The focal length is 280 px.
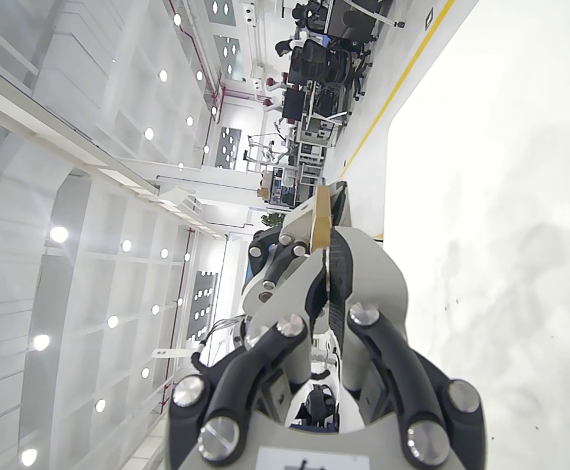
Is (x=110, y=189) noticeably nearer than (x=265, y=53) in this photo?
Yes

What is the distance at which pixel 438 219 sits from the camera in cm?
33.6

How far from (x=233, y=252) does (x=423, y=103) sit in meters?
6.147

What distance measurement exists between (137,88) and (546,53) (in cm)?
535.0

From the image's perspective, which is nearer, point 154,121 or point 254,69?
point 154,121

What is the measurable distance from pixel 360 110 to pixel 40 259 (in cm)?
424.3

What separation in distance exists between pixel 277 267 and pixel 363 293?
10.2 centimetres

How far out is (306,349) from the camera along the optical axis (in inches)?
3.24

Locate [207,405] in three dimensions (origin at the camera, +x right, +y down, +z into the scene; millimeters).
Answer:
(-19, 42, 68)

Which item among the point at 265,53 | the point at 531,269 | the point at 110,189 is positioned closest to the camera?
the point at 531,269

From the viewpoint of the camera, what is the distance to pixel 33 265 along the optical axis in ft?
10.187

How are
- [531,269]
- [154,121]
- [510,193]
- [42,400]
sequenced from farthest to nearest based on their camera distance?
[154,121] → [42,400] → [510,193] → [531,269]

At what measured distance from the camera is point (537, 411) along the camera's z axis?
0.561ft

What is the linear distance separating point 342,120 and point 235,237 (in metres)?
3.352

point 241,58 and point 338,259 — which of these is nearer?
point 338,259

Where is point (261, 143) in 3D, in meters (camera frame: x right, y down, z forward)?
(-0.490, -2.012, 6.265)

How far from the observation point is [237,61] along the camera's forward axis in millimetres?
6248

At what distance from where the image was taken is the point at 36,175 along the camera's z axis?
3.084 meters

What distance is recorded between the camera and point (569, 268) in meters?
0.164

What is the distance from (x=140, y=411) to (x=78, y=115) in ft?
16.394

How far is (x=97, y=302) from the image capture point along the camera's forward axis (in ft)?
13.272

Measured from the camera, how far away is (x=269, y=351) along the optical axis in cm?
7.6

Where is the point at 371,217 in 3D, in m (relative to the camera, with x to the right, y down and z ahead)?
(0.875, -0.189, 2.783)
